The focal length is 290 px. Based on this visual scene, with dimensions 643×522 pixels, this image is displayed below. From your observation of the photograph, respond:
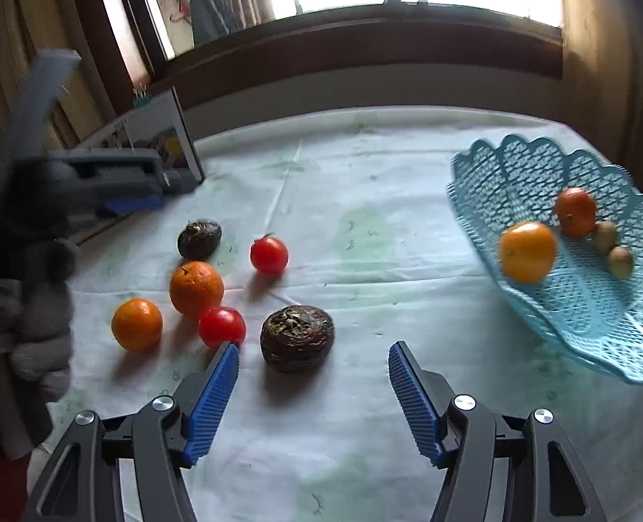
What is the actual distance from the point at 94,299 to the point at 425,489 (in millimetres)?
327

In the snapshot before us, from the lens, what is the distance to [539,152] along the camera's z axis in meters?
0.183

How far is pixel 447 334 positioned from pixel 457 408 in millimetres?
83

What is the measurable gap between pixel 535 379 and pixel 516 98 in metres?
0.750

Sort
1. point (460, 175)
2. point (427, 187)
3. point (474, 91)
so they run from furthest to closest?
point (474, 91)
point (427, 187)
point (460, 175)

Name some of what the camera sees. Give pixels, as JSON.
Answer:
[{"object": "blue lattice basket", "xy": [603, 314]}]

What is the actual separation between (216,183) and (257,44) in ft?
1.539

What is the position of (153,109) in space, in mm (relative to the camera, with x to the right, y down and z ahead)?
(-223, -209, 298)

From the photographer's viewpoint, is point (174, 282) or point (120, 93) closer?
point (174, 282)

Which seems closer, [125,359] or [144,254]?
[125,359]

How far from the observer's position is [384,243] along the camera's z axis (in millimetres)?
206

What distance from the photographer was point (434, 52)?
1.648 feet

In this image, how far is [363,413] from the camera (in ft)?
0.410

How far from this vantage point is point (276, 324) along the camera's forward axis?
14.7 cm

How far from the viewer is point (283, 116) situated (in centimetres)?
65.4

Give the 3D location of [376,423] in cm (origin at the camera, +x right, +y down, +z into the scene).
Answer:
(2.7, 7.7, 12.0)

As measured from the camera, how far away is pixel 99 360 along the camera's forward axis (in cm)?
17.5

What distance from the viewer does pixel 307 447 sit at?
0.118 meters
